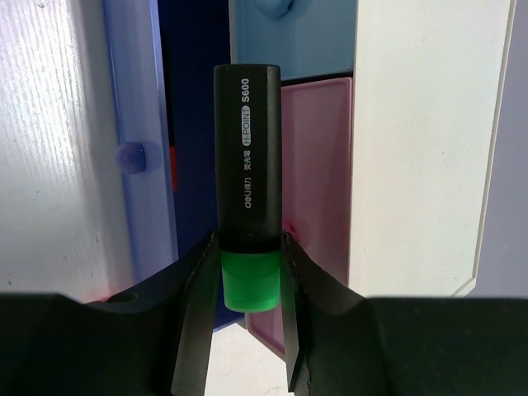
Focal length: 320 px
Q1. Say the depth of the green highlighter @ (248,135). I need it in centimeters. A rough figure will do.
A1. It's about 12 cm away.

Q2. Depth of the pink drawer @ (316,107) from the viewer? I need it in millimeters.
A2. That's 132 mm.

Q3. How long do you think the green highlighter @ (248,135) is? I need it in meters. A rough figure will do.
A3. 0.10 m end to end.

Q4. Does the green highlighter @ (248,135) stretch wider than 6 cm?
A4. no

